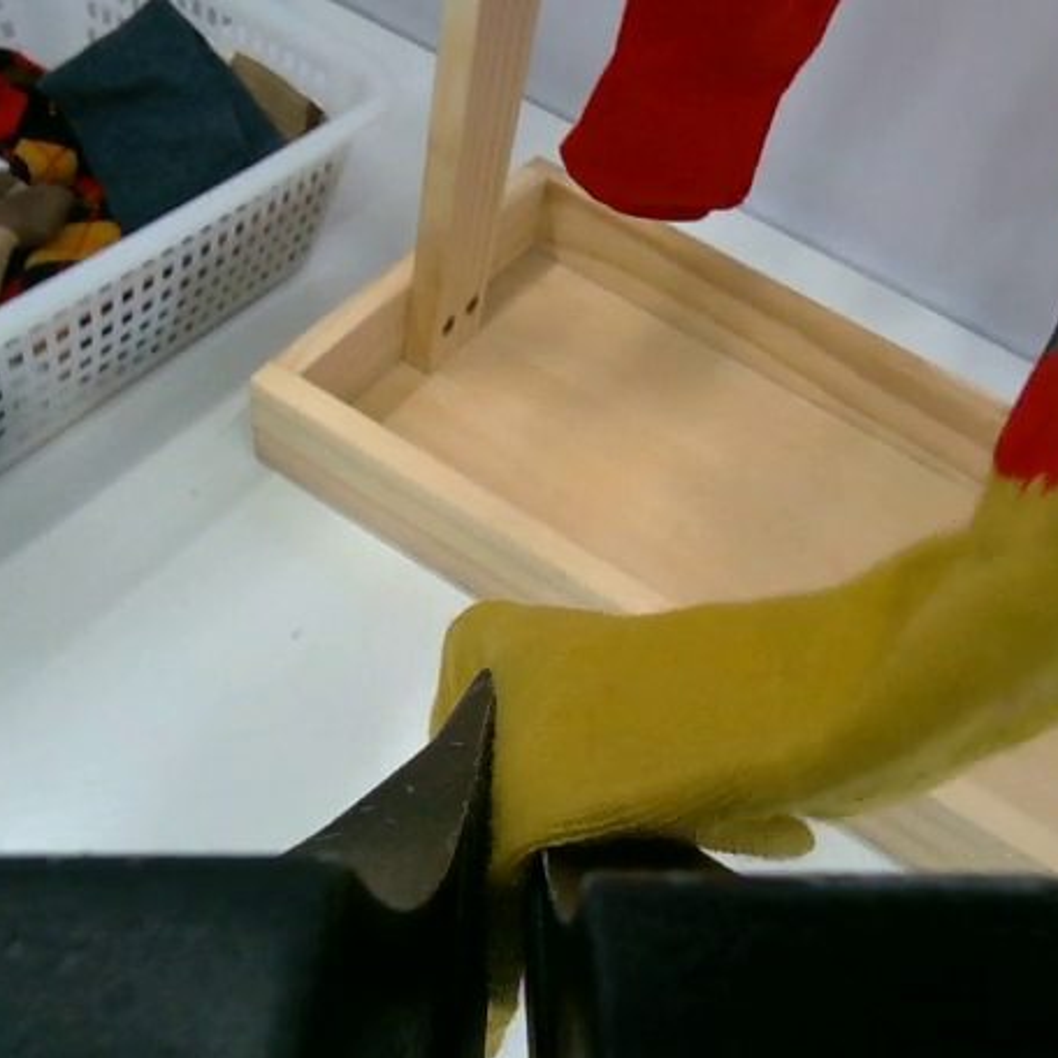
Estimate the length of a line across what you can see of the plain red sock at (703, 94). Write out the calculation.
Real span ≈ 5.8 cm
Edges: (613, 54), (768, 123)
Span in pixels = sqrt((768 - 613)^2 + (123 - 54)^2) = 170 px
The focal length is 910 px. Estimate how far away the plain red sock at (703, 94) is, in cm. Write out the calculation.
Distance from the camera = focal length * real span / span in pixels = 910 * 5.8 / 170 = 31.0 cm
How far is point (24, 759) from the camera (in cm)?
32.3
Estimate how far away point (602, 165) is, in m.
0.335
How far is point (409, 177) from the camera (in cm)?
56.5
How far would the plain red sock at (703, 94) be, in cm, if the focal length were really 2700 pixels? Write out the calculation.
Distance from the camera = focal length * real span / span in pixels = 2700 * 5.8 / 170 = 92.1 cm
